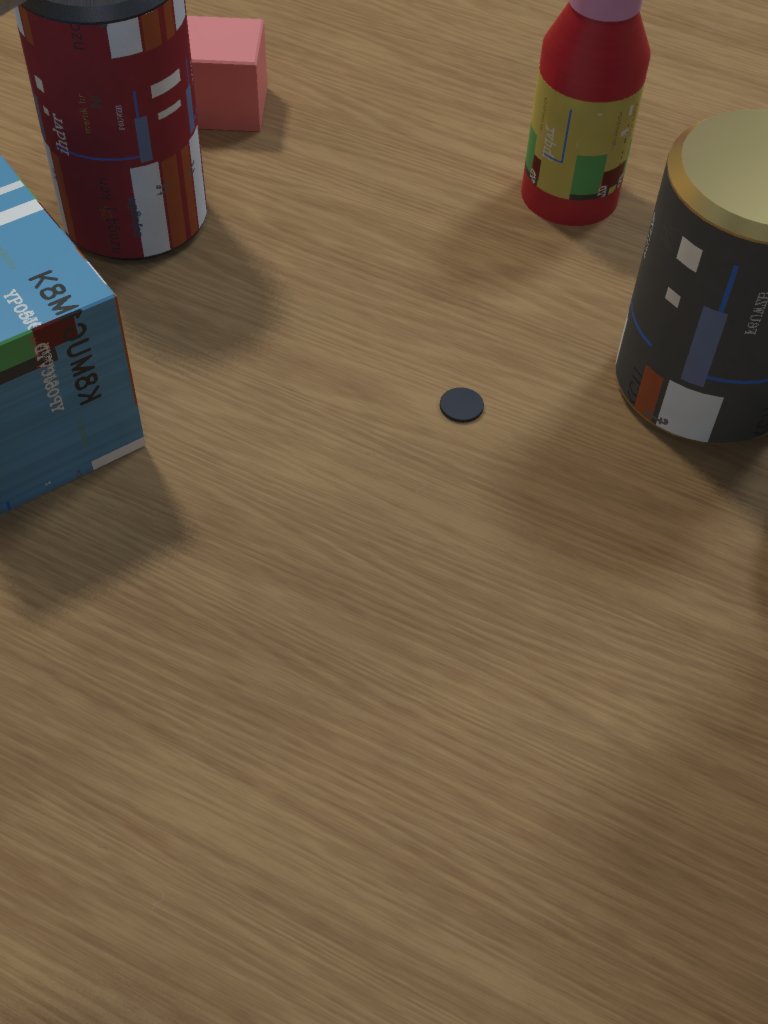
In the real scene, the coin at [461, 405] and the block at [228, 72] are separated by 213 mm, point to point.
Relative to the camera, the spot at [21, 74] sits at a depth of 633 mm.
In the depth comparison of the block at [228, 72] and the coin at [461, 405], the closer one is the coin.
The estimated distance from the spot at [59, 181] to the spot at [403, 768] is 294 mm.
The camera sees the spot at [31, 67] at a depth of 484 mm.
The z-distance from the camera to the spot at [403, 768] is 404 mm.
From where the picture was taken, the spot at [173, 1] is about 470 mm away.
When the spot at [59, 181] and the spot at [652, 113] are compared by camera distance, the farther is the spot at [652, 113].
